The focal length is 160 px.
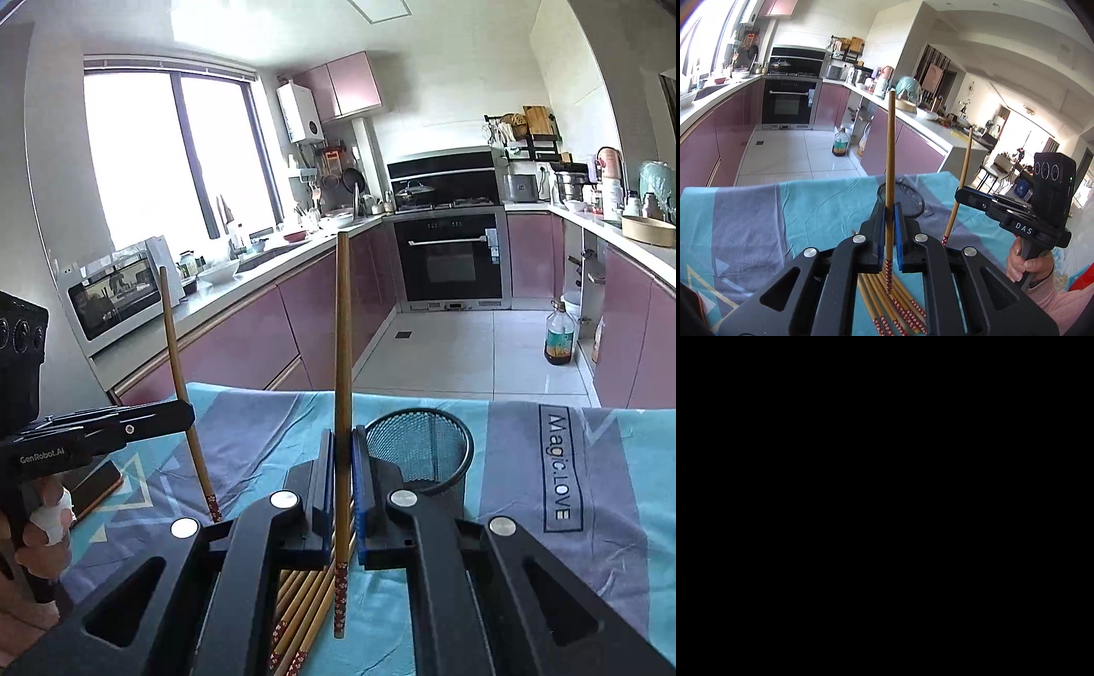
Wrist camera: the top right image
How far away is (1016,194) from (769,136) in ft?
15.801

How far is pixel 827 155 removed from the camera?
1.746 metres

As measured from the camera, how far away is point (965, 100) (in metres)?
4.079

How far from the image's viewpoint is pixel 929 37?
2357mm

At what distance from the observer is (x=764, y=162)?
1.263 m

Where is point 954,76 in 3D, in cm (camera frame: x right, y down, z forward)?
(178.3, -244.0, 352.2)

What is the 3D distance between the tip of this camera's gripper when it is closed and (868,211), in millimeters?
228

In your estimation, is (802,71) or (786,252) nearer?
(786,252)

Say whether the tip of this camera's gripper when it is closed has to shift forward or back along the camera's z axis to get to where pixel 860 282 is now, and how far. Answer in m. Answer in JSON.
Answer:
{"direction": "forward", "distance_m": 0.070}

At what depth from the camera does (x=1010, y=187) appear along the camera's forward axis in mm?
3079

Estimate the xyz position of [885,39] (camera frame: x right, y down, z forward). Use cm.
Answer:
(-3.2, -172.5, 164.9)

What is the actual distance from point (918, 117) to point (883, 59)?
1.213 metres

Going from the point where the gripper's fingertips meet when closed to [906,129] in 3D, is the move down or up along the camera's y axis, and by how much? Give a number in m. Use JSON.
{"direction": "up", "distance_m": 0.279}

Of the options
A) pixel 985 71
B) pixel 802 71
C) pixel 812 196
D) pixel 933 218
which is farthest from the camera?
pixel 985 71

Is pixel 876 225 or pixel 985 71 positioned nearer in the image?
pixel 876 225

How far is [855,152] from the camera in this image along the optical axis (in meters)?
1.770

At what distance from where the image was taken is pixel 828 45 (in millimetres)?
1845

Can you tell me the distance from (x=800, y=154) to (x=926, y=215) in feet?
5.356

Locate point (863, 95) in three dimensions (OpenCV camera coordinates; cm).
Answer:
(-24.9, -71.5, 148.4)

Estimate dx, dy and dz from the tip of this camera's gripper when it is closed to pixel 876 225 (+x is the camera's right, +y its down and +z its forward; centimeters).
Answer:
(-0.8, 0.4, -3.1)

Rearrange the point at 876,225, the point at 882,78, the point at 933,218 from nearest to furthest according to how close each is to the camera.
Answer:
the point at 876,225
the point at 933,218
the point at 882,78

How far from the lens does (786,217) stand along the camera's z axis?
0.245 meters

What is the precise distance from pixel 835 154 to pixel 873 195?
1531 millimetres

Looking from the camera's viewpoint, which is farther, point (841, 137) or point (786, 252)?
point (841, 137)

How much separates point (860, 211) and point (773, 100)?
211.9cm

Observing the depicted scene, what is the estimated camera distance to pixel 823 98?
6.378ft

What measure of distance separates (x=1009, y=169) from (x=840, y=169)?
14.400ft
